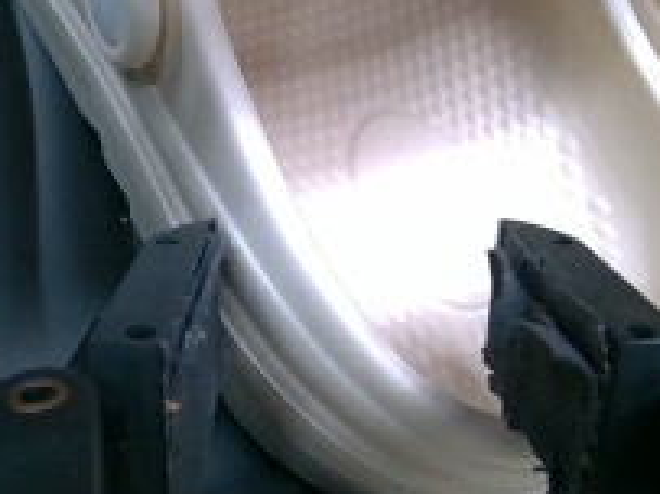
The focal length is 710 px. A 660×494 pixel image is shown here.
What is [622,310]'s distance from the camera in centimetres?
7.8

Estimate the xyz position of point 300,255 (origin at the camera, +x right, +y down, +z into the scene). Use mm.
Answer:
(-4, 1, 89)

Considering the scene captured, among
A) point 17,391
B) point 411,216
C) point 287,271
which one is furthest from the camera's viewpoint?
point 411,216

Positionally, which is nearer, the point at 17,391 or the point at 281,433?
the point at 17,391

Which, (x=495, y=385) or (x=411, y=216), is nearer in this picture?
(x=495, y=385)

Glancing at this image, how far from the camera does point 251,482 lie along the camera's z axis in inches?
4.94

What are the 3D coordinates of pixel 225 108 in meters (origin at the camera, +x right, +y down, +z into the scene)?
(-0.015, -0.020, 0.104)

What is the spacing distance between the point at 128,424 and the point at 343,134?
87 millimetres

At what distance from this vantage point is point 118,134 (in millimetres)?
125

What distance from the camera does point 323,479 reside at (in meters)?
0.111

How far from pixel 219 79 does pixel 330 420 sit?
2.02 inches

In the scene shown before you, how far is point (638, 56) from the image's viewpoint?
0.401 ft

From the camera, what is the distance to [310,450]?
0.100 metres

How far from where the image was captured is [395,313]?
0.129 m

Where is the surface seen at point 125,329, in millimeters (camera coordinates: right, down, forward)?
(-21, 9, 73)

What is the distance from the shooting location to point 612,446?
74mm

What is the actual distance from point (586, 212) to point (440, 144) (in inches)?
1.24

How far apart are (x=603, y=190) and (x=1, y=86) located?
0.128m

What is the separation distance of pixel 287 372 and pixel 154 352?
0.027 meters

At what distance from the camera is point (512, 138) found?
14.2cm

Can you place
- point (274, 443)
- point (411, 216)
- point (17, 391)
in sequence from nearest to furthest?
1. point (17, 391)
2. point (274, 443)
3. point (411, 216)

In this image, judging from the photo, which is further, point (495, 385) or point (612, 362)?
point (495, 385)
